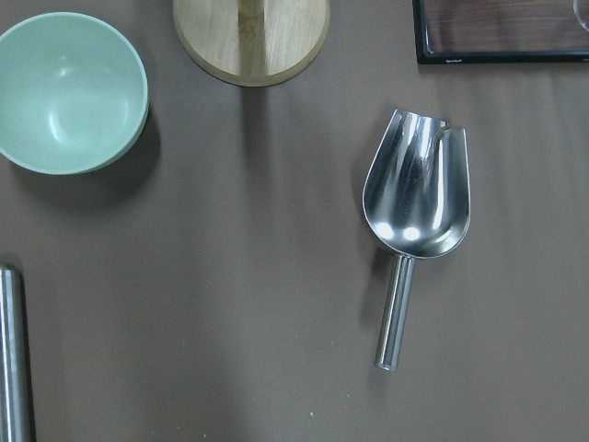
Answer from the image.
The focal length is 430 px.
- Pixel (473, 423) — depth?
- 39.5 cm
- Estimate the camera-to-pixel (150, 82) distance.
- 40.2 cm
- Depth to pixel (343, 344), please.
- 39.3 cm
